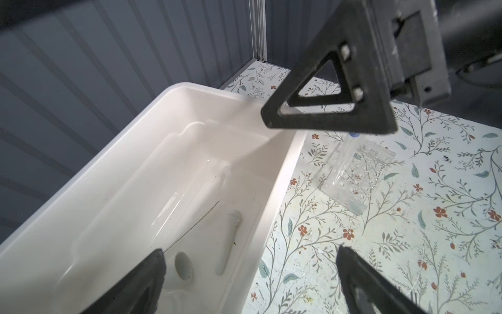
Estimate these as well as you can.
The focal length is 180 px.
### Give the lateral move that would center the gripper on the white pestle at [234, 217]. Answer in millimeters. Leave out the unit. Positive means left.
+29

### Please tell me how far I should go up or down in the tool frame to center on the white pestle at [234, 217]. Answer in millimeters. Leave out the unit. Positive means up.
-160

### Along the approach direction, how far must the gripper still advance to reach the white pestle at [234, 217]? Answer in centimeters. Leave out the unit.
19.2

